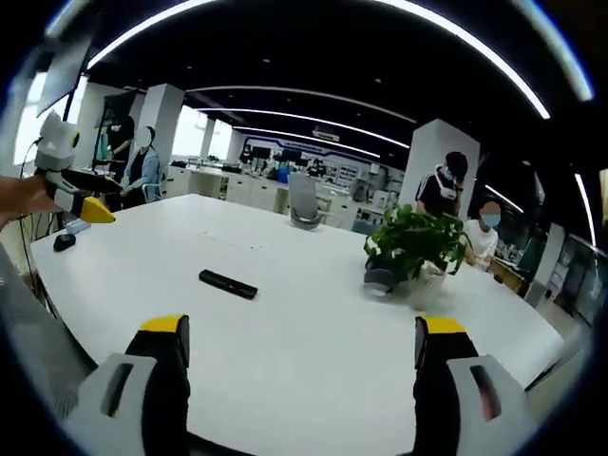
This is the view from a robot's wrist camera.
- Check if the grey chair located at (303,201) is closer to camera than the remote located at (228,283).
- no
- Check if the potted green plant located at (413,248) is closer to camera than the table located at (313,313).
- no
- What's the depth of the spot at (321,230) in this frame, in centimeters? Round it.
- 111 cm
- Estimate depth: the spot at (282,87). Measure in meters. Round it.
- 3.16 m
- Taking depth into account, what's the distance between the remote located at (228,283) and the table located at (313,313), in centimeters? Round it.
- 21 cm
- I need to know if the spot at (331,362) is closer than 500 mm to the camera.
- yes
